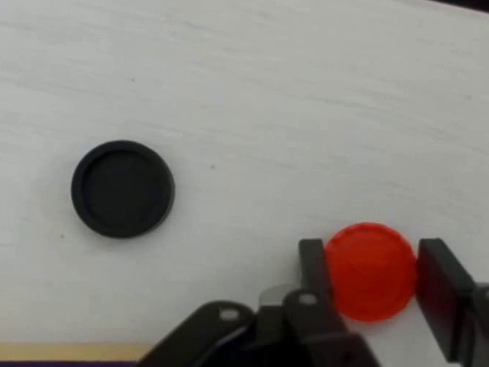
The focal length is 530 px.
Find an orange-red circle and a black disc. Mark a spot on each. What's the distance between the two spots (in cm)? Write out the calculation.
Orange-red circle: at (370, 276), depth ≈ 16.7 cm
Black disc: at (122, 190), depth ≈ 17.1 cm
Difference in the image plane ≈ 8.3 cm
Depth difference = 17.1 − 16.7 = 0.4 cm
Total distance = √(difference in the image plane² + depth difference²) = √(8.3² + 0.4²) = 8.3 cm
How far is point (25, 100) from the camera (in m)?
0.176
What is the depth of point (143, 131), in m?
0.177
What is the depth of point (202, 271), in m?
0.175
